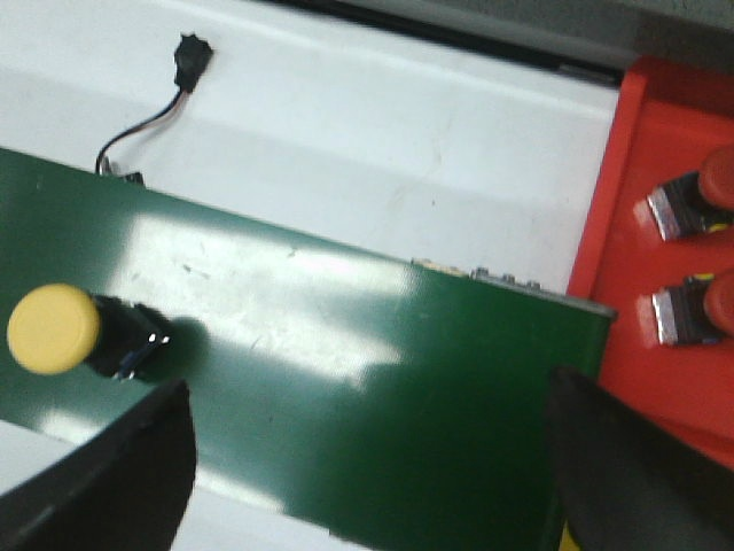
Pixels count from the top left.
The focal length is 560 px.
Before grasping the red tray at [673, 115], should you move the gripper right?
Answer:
Yes.
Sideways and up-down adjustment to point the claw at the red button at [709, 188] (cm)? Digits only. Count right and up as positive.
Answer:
+18.3, +0.2
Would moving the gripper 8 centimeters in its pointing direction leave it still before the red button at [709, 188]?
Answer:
Yes.
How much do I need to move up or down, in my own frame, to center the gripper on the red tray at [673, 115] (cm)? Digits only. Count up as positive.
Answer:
+3.0
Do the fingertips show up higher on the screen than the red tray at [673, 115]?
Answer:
No.
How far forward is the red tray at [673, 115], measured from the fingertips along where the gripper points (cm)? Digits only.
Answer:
29.5
